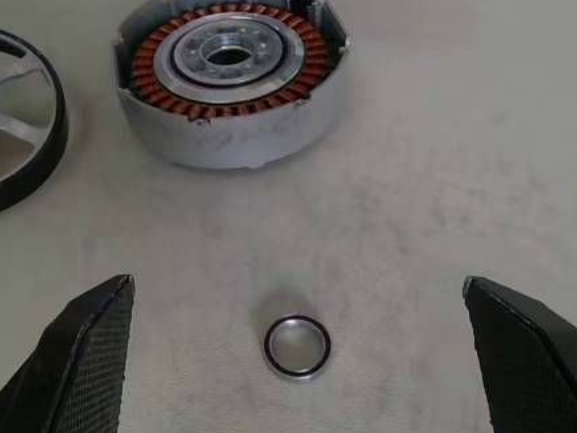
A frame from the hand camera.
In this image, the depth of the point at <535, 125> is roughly 21 cm.
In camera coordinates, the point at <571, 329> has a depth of 8 cm.
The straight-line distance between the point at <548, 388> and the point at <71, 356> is 7 cm.
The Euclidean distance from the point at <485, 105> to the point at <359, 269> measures 10 cm.
